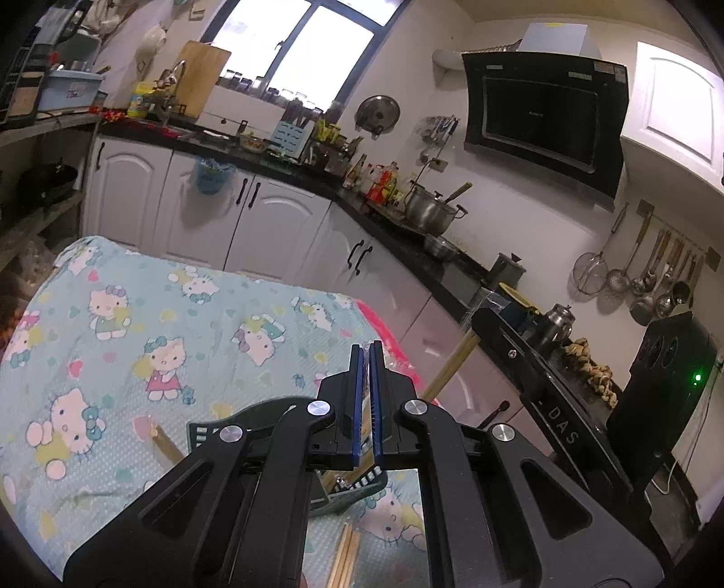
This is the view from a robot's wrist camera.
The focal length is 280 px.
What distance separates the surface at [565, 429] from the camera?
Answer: 3.1 inches
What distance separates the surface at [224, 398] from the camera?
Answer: 12.9 inches
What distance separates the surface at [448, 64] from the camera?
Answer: 56.9 inches
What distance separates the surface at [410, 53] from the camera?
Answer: 57.5 inches
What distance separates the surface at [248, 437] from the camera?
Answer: 2.5 inches
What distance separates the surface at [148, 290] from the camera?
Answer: 15.8 inches
